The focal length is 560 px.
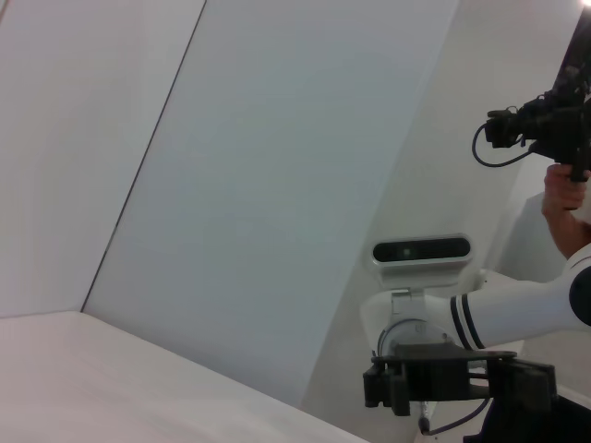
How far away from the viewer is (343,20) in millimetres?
933

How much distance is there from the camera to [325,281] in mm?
920

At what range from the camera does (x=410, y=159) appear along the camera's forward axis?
1.856 meters

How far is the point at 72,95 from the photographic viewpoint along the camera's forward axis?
2.252 ft

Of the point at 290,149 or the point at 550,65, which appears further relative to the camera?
the point at 550,65

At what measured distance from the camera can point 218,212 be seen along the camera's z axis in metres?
0.921

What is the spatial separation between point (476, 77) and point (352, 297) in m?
1.238

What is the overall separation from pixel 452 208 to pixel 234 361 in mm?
1191

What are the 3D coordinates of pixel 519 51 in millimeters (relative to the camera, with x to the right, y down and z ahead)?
(774, -583, 1914)

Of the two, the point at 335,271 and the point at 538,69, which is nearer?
the point at 335,271

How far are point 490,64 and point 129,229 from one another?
4.827 feet

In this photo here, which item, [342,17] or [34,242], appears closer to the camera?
[34,242]

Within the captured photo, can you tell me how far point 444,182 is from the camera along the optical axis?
1.887 metres

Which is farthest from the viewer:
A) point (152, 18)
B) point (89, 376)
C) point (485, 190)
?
point (485, 190)

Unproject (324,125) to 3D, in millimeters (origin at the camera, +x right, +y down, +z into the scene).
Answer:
(58, -162, 927)

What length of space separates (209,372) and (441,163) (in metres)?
1.280

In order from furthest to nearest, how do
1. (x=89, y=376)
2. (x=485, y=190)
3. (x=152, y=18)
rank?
(x=485, y=190) > (x=152, y=18) > (x=89, y=376)

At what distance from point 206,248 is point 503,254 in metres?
2.249

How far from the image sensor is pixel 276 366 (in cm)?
91.1

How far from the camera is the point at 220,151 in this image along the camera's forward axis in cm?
92.4

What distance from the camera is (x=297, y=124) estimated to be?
0.927 m

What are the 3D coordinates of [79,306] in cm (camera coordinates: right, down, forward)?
(-33.3, 13.2, 90.0)

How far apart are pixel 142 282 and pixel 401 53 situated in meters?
0.567
